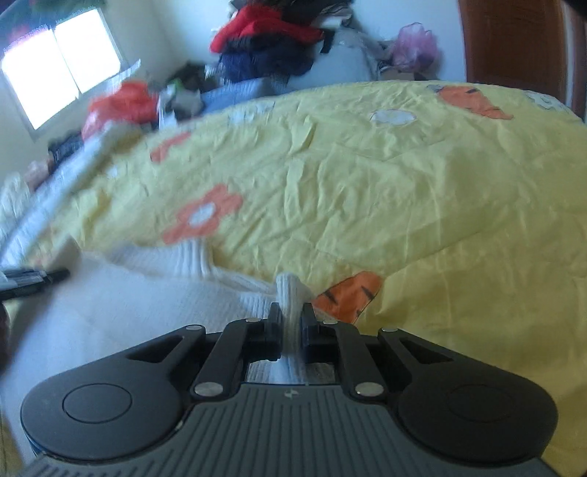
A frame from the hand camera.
Input: Depth of point (453, 109) from the viewer?
(A) 651 millimetres
(B) 448 millimetres
(C) 212 millimetres
(D) 309 millimetres
Output: D
Input: What is the distance between the sweater seen at (121, 305) and point (394, 335), measured point to point?
(A) 193 millimetres
(B) 61 millimetres
(C) 108 millimetres
Output: A
Input: Figure out whether point (474, 288) or the sweater seen at (121, 305) is nearer the camera.
(A) point (474, 288)
(B) the sweater seen at (121, 305)
Output: A
Input: ok so point (394, 335) and point (427, 141), which one is further away from the camera in this shot
(A) point (394, 335)
(B) point (427, 141)
Output: B
Input: From where the camera sits, does point (306, 221) lie nearer than point (113, 229)?
(A) Yes
(B) No
Output: A
Input: Camera distance of point (334, 423)?
(A) 46 millimetres
(B) 100 millimetres
Output: A
